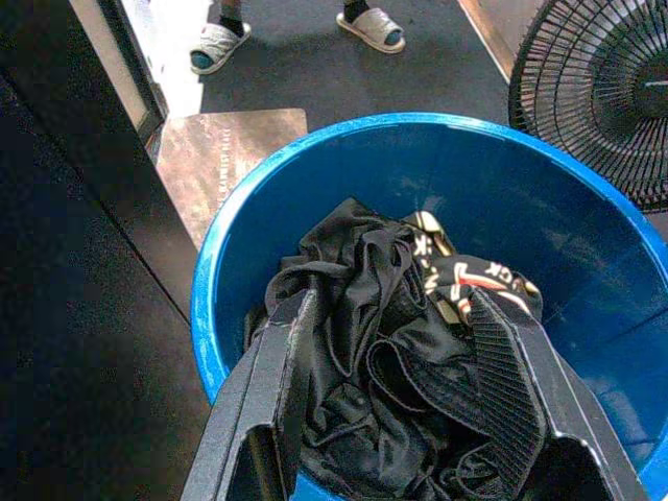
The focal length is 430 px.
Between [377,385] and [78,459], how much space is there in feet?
0.604

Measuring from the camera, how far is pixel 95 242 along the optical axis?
0.249m

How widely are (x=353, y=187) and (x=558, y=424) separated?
322 millimetres

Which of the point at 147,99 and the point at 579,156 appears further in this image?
the point at 147,99

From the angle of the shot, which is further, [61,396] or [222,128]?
[222,128]

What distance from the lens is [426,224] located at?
405 mm

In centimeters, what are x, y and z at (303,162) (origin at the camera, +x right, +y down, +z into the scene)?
(-2.6, -6.7, 32.2)

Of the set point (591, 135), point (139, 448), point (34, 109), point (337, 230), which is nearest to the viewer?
point (34, 109)

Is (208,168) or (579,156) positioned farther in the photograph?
(208,168)

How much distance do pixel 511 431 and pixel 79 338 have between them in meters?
0.223

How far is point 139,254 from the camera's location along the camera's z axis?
1.029 feet

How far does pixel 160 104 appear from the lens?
1.063m

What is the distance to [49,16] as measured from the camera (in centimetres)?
22.5

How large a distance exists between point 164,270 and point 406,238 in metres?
0.210

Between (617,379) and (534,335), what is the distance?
0.277 meters

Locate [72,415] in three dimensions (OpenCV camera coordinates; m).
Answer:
(-0.133, 0.082, 0.213)

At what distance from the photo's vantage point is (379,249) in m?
0.339

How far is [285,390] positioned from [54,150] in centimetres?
20.8

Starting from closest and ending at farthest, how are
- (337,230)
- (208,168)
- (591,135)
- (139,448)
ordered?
(139,448) → (337,230) → (591,135) → (208,168)

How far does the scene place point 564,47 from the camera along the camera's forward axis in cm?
45.4

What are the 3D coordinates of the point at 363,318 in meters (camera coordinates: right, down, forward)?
(0.019, 0.050, 0.317)

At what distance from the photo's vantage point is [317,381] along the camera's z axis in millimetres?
295

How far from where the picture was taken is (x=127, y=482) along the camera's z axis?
26.1 centimetres
